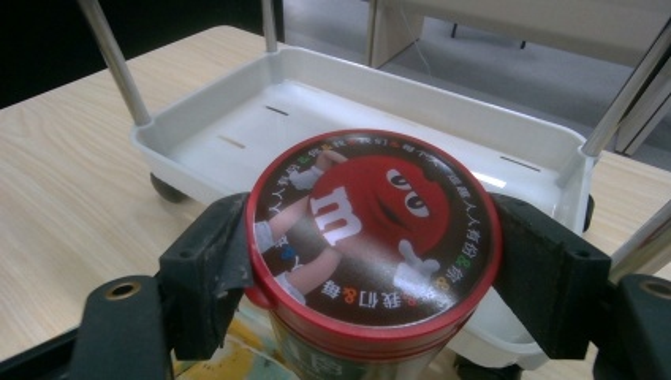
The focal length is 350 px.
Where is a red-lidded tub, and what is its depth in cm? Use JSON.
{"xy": [374, 228], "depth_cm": 8.2}
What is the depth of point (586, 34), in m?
1.35
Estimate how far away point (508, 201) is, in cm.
8.8
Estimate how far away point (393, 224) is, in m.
0.08
